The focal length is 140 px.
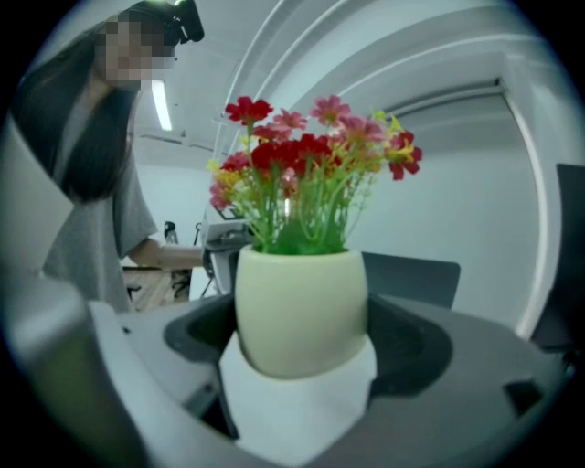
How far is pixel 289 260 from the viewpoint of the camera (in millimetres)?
58

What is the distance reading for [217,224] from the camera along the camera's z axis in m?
0.194

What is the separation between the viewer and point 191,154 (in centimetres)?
395.2

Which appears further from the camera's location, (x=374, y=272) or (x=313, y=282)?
(x=374, y=272)

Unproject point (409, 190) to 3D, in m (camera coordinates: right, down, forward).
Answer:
(0.607, -0.216, 0.578)

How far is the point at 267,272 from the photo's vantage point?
0.198 feet

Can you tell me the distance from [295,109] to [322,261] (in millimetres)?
1497

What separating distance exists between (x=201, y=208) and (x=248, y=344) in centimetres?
520.0

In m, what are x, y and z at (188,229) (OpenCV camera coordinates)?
(-3.402, -0.067, 3.844)

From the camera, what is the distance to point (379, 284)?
45.1cm

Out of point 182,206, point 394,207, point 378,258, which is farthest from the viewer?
point 182,206

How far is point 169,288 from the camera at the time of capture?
2.259m

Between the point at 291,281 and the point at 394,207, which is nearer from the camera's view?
the point at 291,281

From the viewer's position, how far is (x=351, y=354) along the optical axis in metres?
0.064

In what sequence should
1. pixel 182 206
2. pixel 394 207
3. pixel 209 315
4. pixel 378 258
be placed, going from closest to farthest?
1. pixel 209 315
2. pixel 378 258
3. pixel 394 207
4. pixel 182 206

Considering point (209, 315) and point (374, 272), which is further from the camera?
point (374, 272)

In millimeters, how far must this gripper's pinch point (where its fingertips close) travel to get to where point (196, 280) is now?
1119

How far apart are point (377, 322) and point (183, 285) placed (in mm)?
3535

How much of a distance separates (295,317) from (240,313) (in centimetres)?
3.5

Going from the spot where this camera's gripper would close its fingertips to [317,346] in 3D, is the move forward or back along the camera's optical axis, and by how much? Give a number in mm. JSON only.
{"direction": "back", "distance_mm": 50}

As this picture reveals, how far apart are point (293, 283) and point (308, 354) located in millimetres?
40

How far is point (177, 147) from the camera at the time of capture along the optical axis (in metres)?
3.653

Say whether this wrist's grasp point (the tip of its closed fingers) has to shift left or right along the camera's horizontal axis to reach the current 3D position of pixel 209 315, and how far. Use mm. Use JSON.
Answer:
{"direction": "left", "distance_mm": 33}

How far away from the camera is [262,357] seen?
60mm

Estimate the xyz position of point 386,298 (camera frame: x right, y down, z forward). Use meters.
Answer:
(0.051, 0.037, 0.063)

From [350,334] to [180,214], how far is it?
5.146 metres

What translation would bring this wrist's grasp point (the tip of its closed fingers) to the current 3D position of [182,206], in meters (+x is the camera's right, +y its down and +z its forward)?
(-3.586, -0.888, 3.599)
